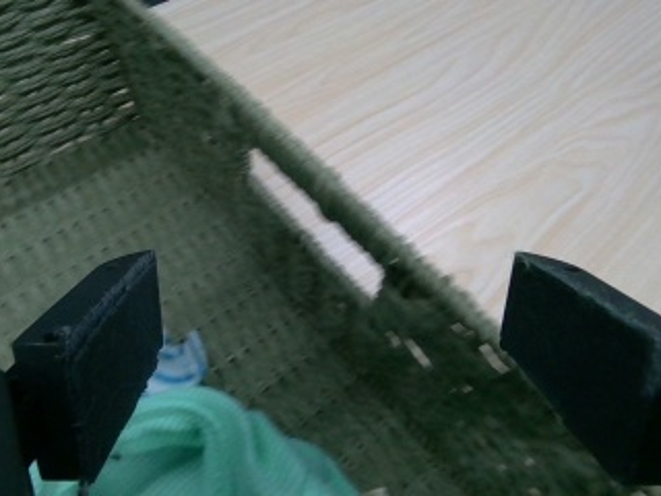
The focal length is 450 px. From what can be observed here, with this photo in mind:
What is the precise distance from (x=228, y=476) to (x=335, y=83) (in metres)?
0.290

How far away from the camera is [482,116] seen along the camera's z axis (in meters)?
0.347

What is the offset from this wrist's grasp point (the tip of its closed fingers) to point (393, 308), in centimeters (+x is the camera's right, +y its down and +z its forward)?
(2.1, 1.5, 4.6)

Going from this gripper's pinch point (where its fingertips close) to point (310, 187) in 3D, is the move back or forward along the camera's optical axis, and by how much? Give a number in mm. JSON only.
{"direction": "forward", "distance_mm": 38}

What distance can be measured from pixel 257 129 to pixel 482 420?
129 millimetres

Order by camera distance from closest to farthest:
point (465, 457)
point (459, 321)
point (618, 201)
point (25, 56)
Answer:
point (459, 321) < point (465, 457) < point (25, 56) < point (618, 201)

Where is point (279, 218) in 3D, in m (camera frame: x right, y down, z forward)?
(-0.023, -0.013, 0.197)

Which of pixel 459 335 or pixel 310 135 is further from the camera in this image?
pixel 310 135

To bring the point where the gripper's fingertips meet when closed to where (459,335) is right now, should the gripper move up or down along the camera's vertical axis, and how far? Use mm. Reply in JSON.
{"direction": "down", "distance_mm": 20}

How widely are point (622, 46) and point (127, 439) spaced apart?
487mm

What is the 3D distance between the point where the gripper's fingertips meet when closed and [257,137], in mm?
77

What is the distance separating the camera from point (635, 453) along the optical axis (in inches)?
2.78

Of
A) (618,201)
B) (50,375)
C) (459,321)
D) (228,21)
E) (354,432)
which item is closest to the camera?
(50,375)

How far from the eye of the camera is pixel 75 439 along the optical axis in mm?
63

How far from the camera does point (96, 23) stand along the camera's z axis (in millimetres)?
246

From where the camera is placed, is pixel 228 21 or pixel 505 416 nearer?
pixel 505 416

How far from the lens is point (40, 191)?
270 mm

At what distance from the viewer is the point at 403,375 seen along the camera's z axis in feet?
0.612

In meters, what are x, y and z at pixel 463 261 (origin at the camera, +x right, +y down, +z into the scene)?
(0.079, 0.008, 0.274)

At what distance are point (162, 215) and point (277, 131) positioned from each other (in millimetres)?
141

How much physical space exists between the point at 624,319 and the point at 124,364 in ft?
0.271

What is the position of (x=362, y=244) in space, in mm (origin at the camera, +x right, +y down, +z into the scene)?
(10, -1, 145)

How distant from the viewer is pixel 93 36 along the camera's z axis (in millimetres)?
250

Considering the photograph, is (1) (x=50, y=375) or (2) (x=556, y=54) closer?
(1) (x=50, y=375)

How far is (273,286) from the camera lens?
0.250 meters

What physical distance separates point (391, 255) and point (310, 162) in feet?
0.135

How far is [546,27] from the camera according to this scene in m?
0.422
